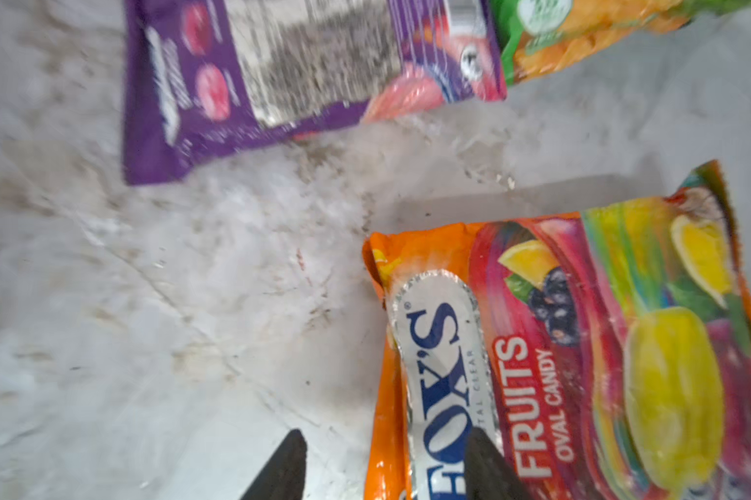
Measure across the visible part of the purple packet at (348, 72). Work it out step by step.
Physical size ≈ 14.7 cm
Opposite edges: (127, 76), (500, 70)
Size in the image = √((500 - 127)² + (76 - 70)²) = 373 px
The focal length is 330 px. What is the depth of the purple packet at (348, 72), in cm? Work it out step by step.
Distance = focal length × physical size / size in the image = 330 × 14.7 / 373 = 13.0 cm
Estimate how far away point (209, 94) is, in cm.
12.5
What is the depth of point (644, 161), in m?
0.147
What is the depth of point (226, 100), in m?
0.125
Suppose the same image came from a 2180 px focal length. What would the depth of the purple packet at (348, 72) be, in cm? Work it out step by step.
Distance = focal length × physical size / size in the image = 2180 × 14.7 / 373 = 85.9 cm
